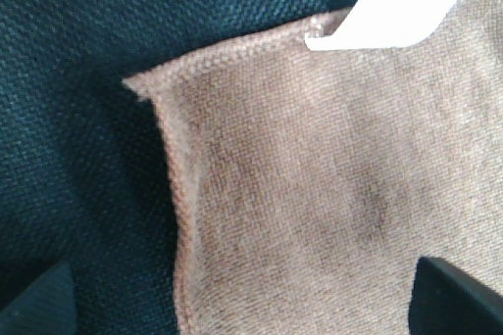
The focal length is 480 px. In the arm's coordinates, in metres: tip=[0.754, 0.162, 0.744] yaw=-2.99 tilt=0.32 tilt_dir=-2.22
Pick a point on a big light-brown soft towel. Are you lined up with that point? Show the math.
Big light-brown soft towel: pixel (326, 168)
Where the gripper would land: (231, 277)
Offset right in the picture ~ 0.028 m
Offset up in the picture ~ 0.029 m
Picture right, in the arm's axes = (cos(yaw), sin(yaw)) = (cos(-2.99), sin(-2.99)) = (-0.989, -0.151)
Picture up, in the arm's axes = (-sin(yaw), cos(yaw)) = (0.151, -0.989)
Move = offset right * picture right + offset up * picture up = 0.028 * (-0.989, -0.151) + 0.029 * (0.151, -0.989) = (-0.023, -0.033) m
Goal = tip + move = (0.754, 0.162) + (-0.023, -0.033) = (0.731, 0.129) m
Length of the move = sqrt((-0.023)**2 + (-0.033)**2) = 0.040 m
Lined up (within 0.02 m)? 0.040 >= 0.02, so no
